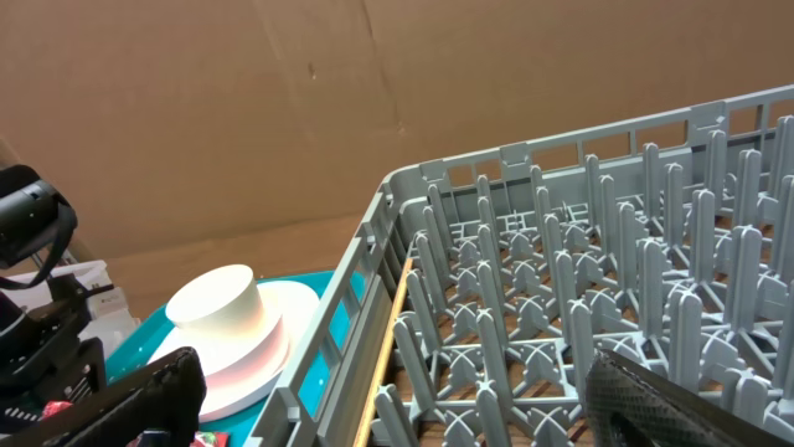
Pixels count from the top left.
What is the depth gap between the gripper fingertips and the dish rack at (622,255), along the approach direction only, in inches?
~8.3 inches.
left or right of the gripper, the dish rack at (622,255)?
Right.
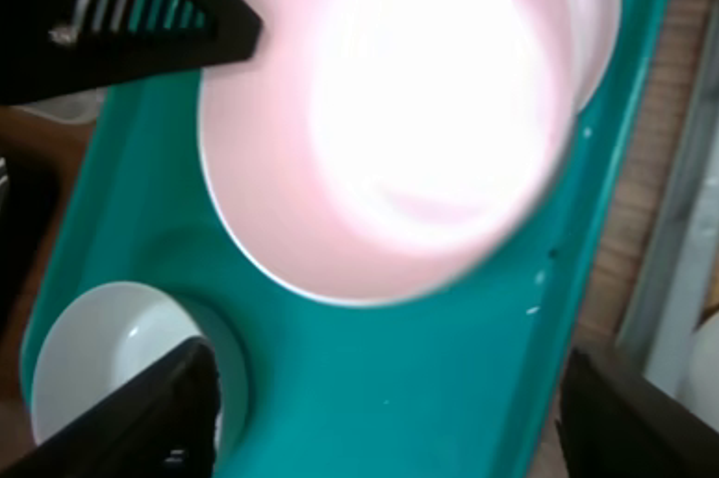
What is the depth gap between the gripper fingertips and the pink plate at (386,125), along the approach direction only, in inches?
~5.0 inches.
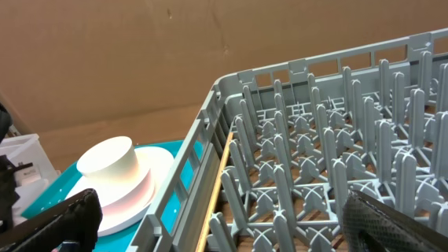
What is the depth gap between the gripper fingertips and the teal tray at (123,237), along the approach direction only, in inches?
~6.2 inches.
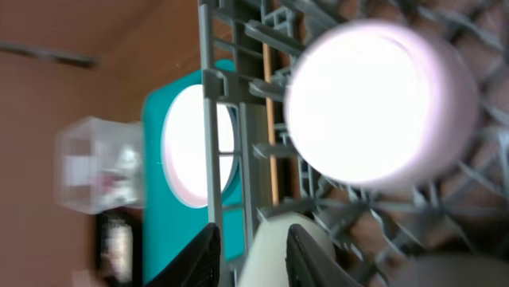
What is the depth gap between the gripper fingertips and the teal tray at (173,222), along the approach direction only, in inches?
~11.7 inches.
